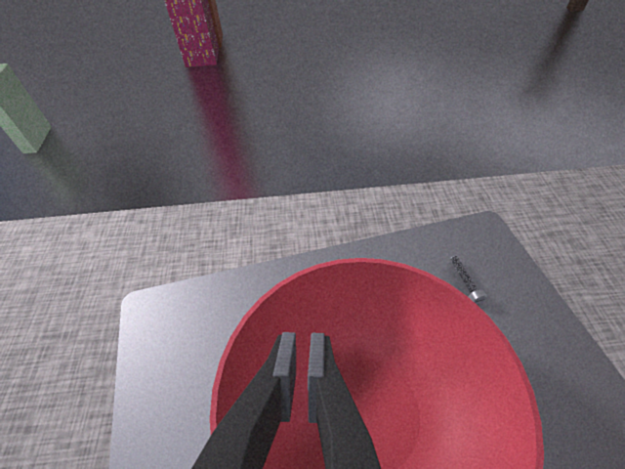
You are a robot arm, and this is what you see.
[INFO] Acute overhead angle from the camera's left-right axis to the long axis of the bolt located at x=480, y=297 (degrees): 75
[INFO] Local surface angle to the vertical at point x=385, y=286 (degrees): 29
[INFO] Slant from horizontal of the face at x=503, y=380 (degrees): 64
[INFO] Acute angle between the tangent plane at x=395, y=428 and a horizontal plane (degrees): 0
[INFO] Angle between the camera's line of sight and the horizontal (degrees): 52
